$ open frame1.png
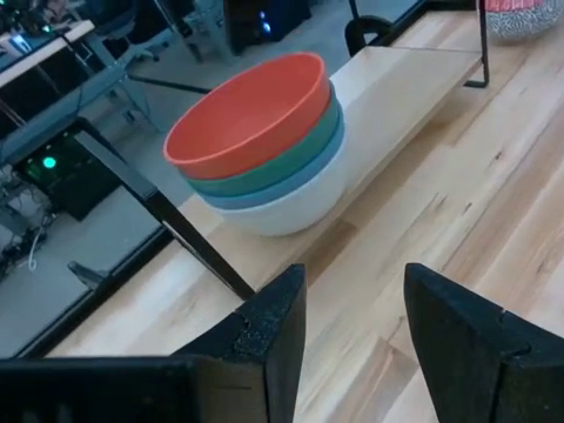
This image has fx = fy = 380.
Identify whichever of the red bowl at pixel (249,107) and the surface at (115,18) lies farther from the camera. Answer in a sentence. Comparing the red bowl at pixel (249,107) with the surface at (115,18), the object at greater depth is the surface at (115,18).
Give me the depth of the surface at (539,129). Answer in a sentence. Relative to the camera, the surface at (539,129) sits at a depth of 393 mm.
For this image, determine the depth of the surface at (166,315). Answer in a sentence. The z-distance from the camera to the surface at (166,315) is 442 mm.
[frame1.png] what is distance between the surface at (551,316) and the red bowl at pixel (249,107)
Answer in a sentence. The actual distance between the surface at (551,316) and the red bowl at pixel (249,107) is close to 339 mm.
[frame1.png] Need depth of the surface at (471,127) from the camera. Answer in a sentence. The distance from the camera to the surface at (471,127) is 441 mm.
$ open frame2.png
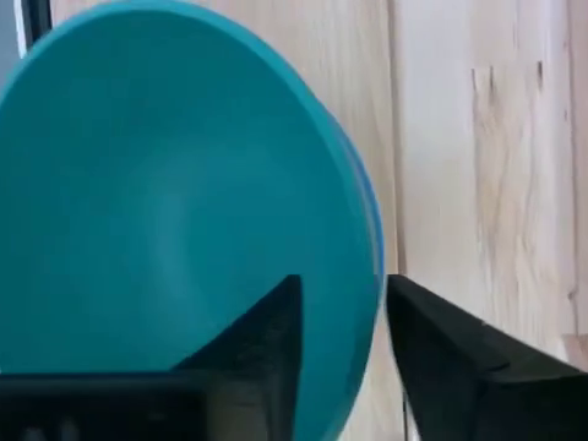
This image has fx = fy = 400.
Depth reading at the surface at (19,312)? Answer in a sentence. The photo places the surface at (19,312) at a depth of 154 mm.
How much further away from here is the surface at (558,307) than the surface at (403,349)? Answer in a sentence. Compared with the surface at (403,349), the surface at (558,307) is farther from the lens by 137 mm.
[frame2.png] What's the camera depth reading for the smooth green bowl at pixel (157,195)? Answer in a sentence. In camera coordinates, the smooth green bowl at pixel (157,195) has a depth of 178 mm.
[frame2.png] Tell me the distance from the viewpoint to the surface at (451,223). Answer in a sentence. The distance between the camera and the surface at (451,223) comes out to 238 mm.
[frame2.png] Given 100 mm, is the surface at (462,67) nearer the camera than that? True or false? false
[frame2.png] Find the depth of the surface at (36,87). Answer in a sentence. The surface at (36,87) appears at a camera distance of 138 mm.
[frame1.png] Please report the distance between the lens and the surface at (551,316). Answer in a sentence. In camera coordinates, the surface at (551,316) has a depth of 265 mm.
